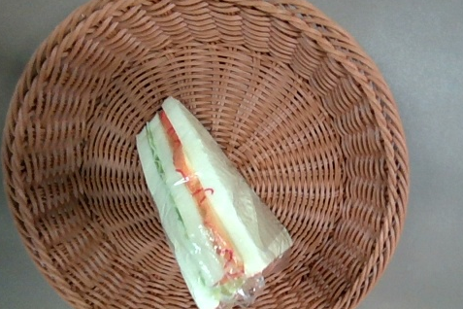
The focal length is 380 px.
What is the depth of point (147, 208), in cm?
31.6
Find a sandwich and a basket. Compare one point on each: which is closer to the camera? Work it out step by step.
Sandwich: pixel (210, 209), depth ≈ 22.7 cm
Basket: pixel (344, 105), depth ≈ 27.3 cm
Comparison: 22.7 < 27.3
Closer to the camera: sandwich
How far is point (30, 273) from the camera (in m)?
0.35
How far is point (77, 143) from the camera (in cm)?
29.8
